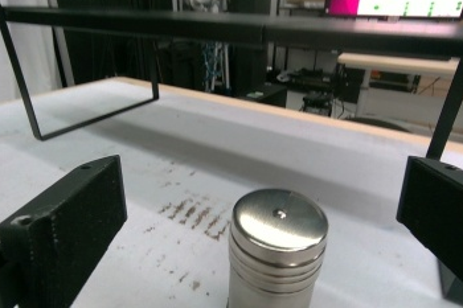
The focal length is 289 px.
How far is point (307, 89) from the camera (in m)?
2.956
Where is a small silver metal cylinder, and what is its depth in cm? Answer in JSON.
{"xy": [278, 251], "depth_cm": 10.4}
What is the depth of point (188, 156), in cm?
32.9
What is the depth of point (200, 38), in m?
0.192
